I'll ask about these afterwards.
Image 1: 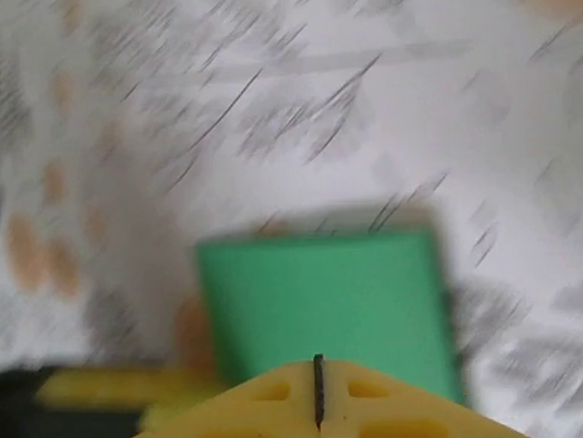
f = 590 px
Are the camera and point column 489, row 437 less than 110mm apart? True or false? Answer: True
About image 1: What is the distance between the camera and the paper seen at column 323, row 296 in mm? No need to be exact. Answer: 159
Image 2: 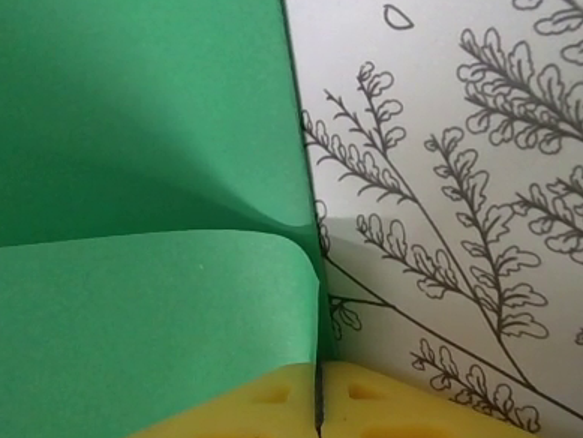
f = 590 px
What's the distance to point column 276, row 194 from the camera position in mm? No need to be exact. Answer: 89
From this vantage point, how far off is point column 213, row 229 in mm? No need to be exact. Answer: 98
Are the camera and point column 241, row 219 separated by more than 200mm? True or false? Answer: False
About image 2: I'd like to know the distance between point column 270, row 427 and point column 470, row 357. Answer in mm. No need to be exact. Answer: 27
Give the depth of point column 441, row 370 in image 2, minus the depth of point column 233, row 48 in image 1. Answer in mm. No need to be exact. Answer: -87
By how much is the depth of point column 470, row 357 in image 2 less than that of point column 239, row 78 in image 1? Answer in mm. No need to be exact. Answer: 93
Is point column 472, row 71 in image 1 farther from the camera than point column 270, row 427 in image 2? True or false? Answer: True
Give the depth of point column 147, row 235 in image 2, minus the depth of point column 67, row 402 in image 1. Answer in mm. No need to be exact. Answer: -61
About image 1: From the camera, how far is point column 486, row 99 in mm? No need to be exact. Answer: 120
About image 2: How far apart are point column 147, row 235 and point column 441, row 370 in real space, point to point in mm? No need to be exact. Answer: 53
